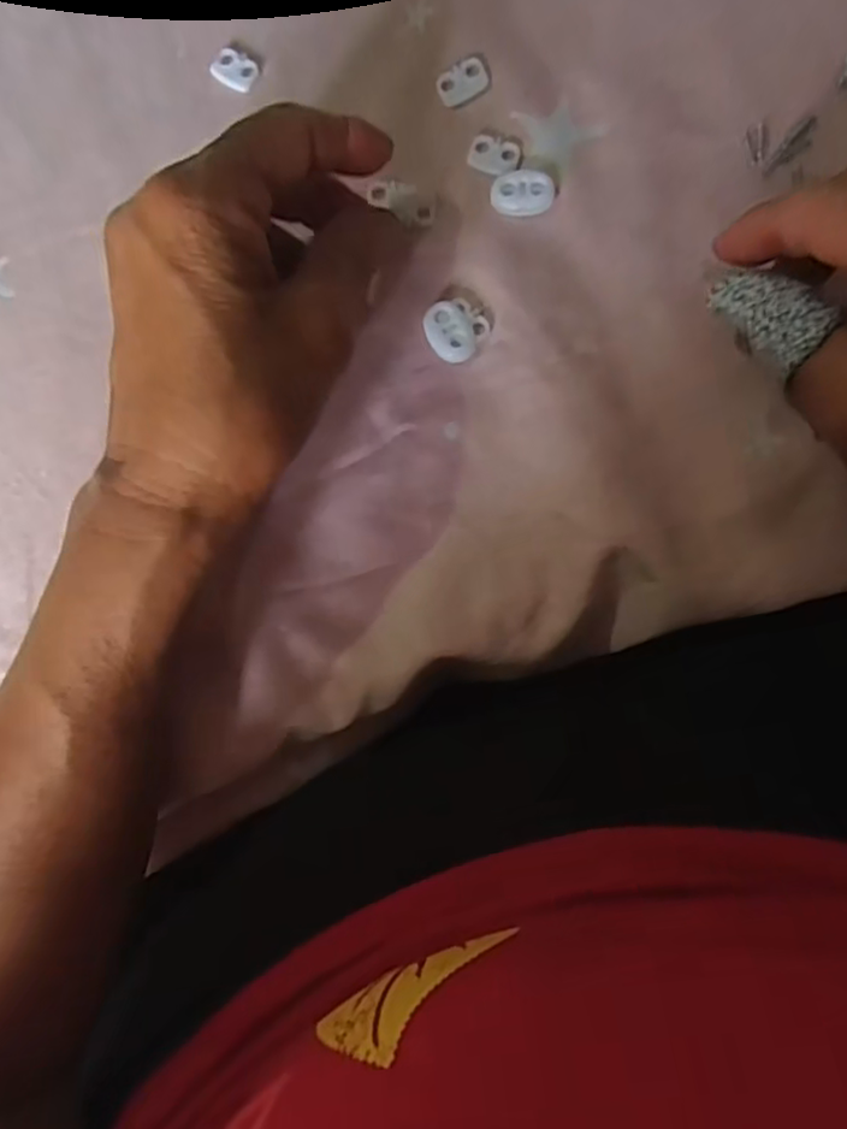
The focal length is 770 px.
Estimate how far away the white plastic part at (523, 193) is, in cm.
27.2
